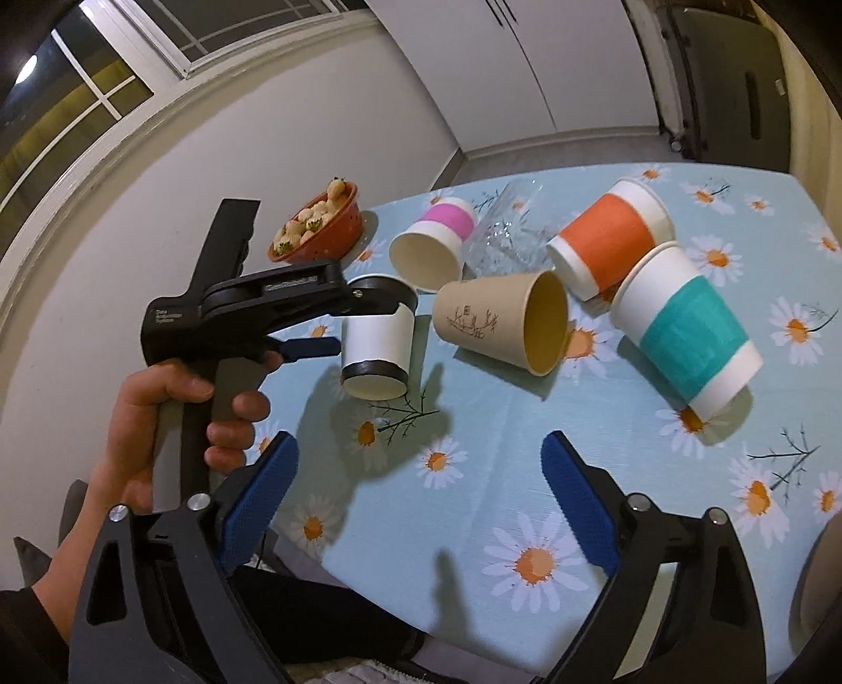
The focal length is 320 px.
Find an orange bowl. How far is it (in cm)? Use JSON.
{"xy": [334, 241], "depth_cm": 45.3}
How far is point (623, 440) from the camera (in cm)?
16.5
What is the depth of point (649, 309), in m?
0.143
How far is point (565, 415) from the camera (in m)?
0.196
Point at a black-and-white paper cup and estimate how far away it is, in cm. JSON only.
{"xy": [375, 343], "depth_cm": 24.9}
